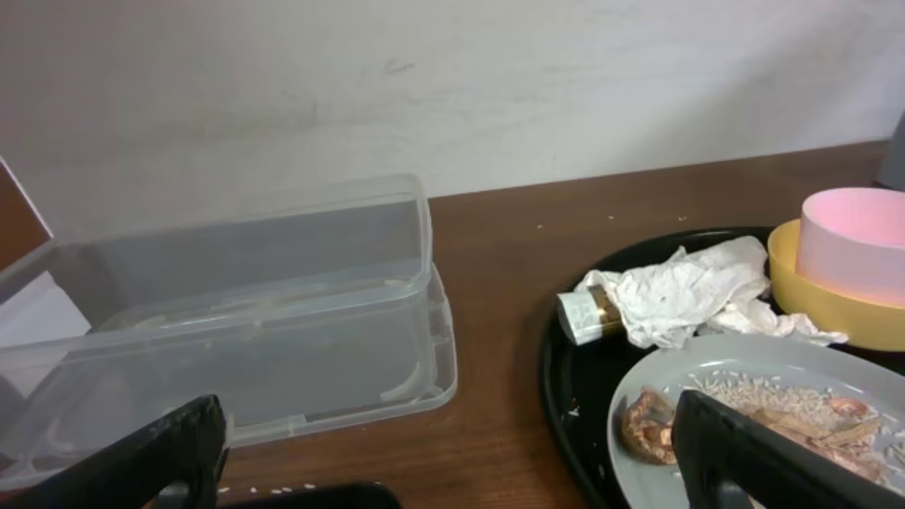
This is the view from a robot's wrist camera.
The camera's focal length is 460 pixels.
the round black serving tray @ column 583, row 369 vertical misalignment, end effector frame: 14.2 cm down.
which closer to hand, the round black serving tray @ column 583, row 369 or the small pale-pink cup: The round black serving tray.
